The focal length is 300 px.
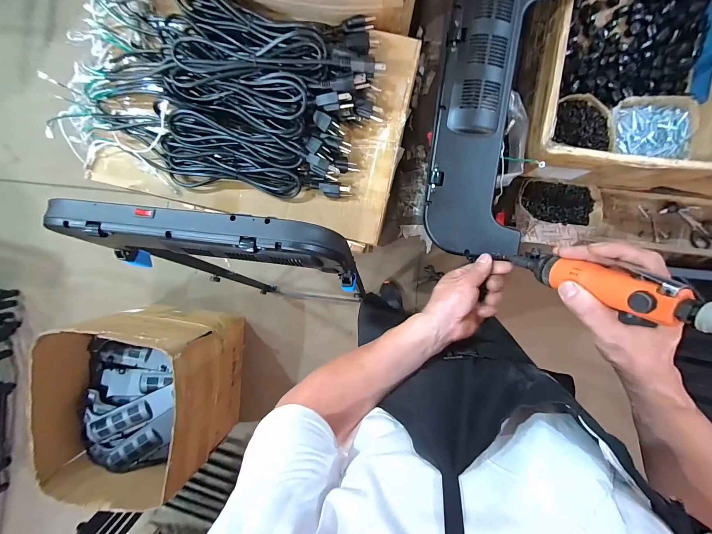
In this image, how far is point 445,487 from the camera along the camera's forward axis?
0.239 m

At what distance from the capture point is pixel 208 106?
1.609 feet

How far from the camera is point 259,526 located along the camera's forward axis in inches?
8.84

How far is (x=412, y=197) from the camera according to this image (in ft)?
1.890

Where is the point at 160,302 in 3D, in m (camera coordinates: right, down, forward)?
(-0.992, 0.178, 1.539)

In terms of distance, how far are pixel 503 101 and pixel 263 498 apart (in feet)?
2.029

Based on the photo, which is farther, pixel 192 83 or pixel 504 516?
pixel 192 83

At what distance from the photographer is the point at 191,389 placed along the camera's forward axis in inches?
43.84

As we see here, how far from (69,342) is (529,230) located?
152.6 centimetres

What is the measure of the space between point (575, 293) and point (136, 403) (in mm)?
1522

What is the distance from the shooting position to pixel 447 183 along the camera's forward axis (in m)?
0.520

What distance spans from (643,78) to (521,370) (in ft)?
2.458

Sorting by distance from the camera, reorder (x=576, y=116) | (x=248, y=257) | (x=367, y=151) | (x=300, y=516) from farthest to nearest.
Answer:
(x=576, y=116) > (x=367, y=151) > (x=248, y=257) > (x=300, y=516)

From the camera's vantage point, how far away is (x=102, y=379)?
4.007 ft

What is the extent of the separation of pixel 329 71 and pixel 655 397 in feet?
1.906

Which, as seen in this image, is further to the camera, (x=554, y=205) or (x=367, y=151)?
(x=554, y=205)

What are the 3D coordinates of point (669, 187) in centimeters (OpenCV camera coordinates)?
(71.6, -18.1, 69.1)

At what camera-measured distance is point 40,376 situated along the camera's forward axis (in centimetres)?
105.4

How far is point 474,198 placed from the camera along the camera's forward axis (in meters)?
0.520

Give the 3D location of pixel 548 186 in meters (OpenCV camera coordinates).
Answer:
(0.442, -0.185, 0.694)

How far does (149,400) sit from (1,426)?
48.04 inches

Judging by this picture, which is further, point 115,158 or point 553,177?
point 553,177

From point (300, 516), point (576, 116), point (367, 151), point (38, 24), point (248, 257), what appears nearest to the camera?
point (300, 516)
